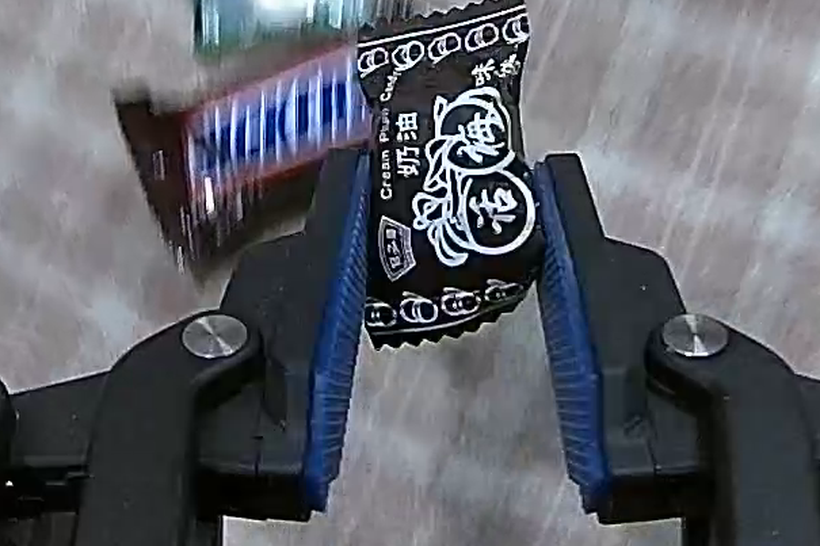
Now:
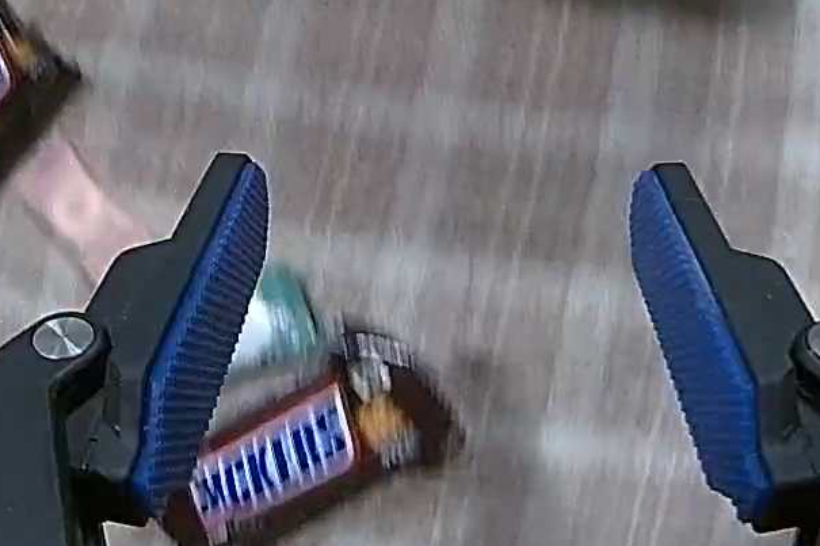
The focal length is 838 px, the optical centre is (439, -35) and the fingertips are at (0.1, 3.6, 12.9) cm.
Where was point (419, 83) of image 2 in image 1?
out of view
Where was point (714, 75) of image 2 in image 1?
out of view
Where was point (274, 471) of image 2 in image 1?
[292, 125]
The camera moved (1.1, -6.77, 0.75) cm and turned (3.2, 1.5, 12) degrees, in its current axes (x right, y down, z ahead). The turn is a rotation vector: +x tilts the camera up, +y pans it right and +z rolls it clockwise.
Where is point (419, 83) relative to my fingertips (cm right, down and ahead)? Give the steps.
Match in image 1: out of view, so can't triangulate
Depth by eye ≈ 21.7 cm
Right of the camera = (x - centre x) * depth / focal length = (419 - 439) * 21.7 / 838 = -0.5 cm
Down from the camera = (y - centre y) * depth / focal length = (83 - (-35)) * 21.7 / 838 = 3.1 cm
From the fingertips = (right, down, depth) - fingertips = (-0.5, 3.1, 21.7) - (0.1, 3.6, 12.9) = (-0.6, -0.5, 8.8) cm
Is that point where the fingertips would close? no
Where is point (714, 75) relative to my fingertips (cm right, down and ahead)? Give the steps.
Match in image 1: out of view, so can't triangulate
Depth by eye ≈ 20.4 cm
Right of the camera ≈ 7.0 cm
Down from the camera ≈ 2.8 cm
From the fingertips = (right, down, depth) - fingertips = (7.0, 2.8, 20.4) - (0.1, 3.6, 12.9) = (6.9, -0.8, 7.5) cm
Is that point where the fingertips would close? no
